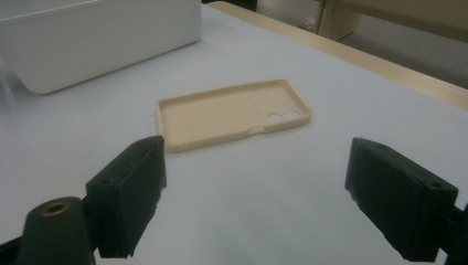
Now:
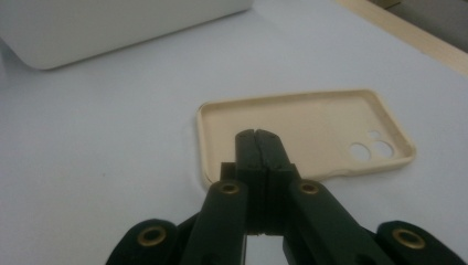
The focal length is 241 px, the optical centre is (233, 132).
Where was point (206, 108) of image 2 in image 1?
[164, 104]
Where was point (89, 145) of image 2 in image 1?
[78, 135]
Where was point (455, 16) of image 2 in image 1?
[401, 38]
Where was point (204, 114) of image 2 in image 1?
[162, 107]
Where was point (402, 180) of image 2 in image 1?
[304, 131]
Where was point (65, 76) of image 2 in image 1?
[59, 97]
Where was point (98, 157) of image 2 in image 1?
[85, 142]
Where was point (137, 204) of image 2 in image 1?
hidden
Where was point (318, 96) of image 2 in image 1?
[246, 88]
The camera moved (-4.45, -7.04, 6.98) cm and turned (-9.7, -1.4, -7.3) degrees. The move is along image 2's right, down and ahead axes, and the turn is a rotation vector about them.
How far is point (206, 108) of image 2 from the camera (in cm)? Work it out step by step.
In image 1: (164, 104)
Lens distortion: small
With the camera's turn undone = (164, 104) rotated by (9.7, 1.4, 7.3) degrees = (175, 53)
Shift in y = 53 - 108 = -55 px
Pixels from centre = 53 - 132 = -79 px
Depth = (focal length · move down - pixels from centre · move ahead) / shift = (241 · (-7.04) - (-79) · 6.98) / (-55) = (-1696.64 - (-551.42)) / (-55) = -1145.22 / (-55) = 20.8 cm
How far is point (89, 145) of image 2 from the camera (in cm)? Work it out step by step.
In image 1: (78, 135)
Lens distortion: small
With the camera's turn undone = (78, 135) rotated by (9.7, 1.4, 7.3) degrees = (87, 75)
Shift in y = 75 - 145 = -70 px
Pixels from centre = 75 - 132 = -57 px
Depth = (focal length · move down - pixels from centre · move ahead) / shift = (241 · (-7.04) - (-57) · 6.98) / (-70) = (-1696.64 - (-397.86)) / (-70) = -1298.78 / (-70) = 18.6 cm
